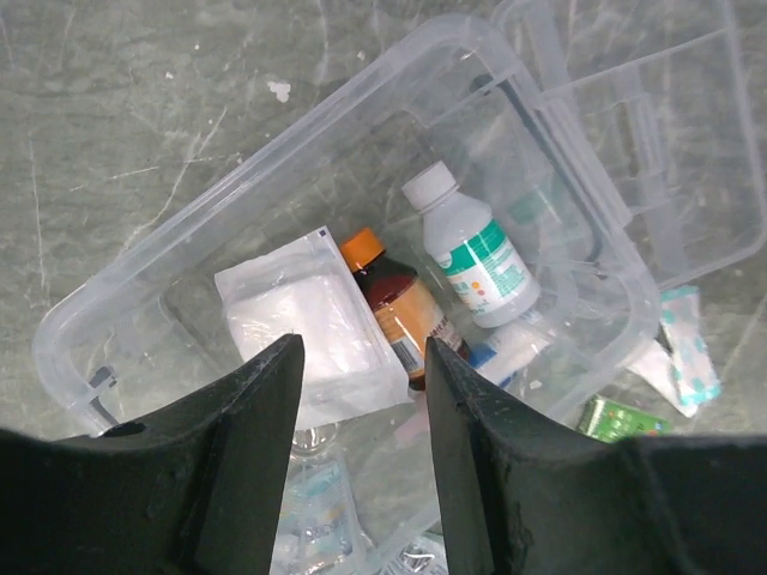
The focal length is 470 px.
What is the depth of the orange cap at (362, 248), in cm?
27.7
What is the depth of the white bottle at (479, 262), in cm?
27.2
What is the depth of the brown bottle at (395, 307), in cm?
27.2
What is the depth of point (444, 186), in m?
0.265
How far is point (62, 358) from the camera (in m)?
0.171
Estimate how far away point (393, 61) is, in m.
0.171
